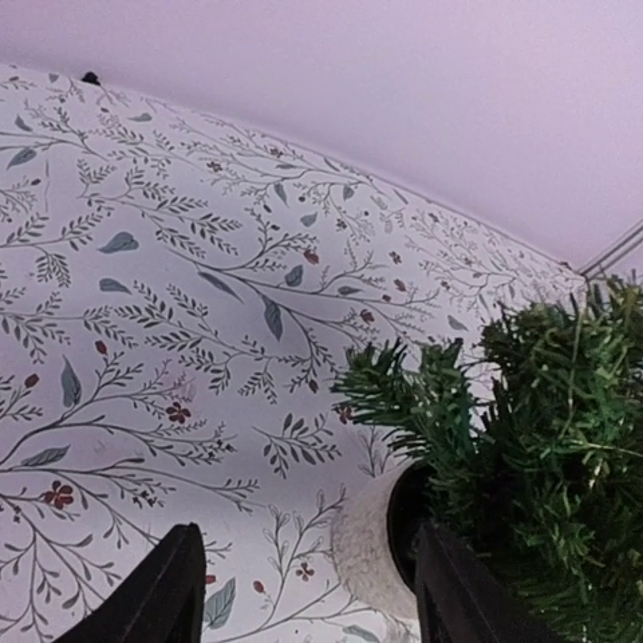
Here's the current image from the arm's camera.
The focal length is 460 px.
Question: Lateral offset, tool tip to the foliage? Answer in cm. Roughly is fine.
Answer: Best guess: 10 cm to the right.

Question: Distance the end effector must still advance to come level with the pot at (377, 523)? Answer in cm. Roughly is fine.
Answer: The pot: 10 cm.

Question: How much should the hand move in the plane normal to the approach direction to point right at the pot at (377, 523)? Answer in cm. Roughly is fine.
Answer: Move 4 cm to the right and 12 cm down.

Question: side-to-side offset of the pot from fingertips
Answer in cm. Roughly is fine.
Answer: 4 cm to the right.

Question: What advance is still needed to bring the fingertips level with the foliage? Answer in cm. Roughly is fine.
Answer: About 3 cm, forward only.

